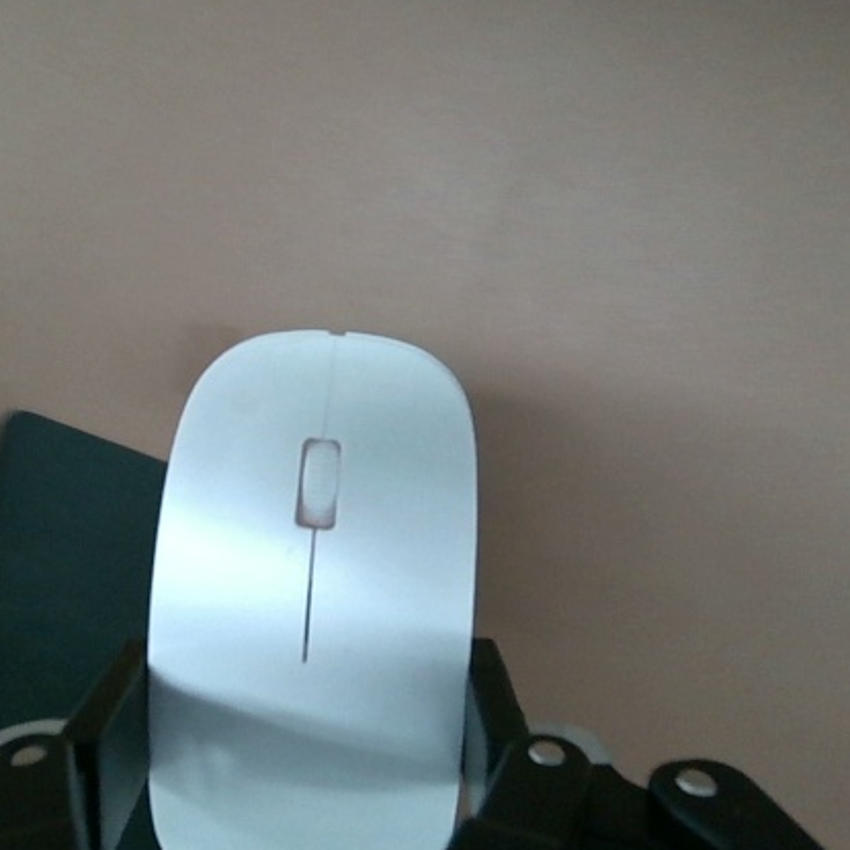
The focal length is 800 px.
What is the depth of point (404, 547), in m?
0.14
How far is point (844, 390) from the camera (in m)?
0.28
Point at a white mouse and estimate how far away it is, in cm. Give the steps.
Position in the image: (316, 551)
Edges: (152, 591), (471, 606)
Size in pixels = √((471 − 152)² + (606 − 591)²) = 319 px
Real size ≈ 5.7 cm
Depth = focal length × real size / size in pixels = 800 × 5.7 / 319 = 14.3 cm
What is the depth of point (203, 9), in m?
0.30
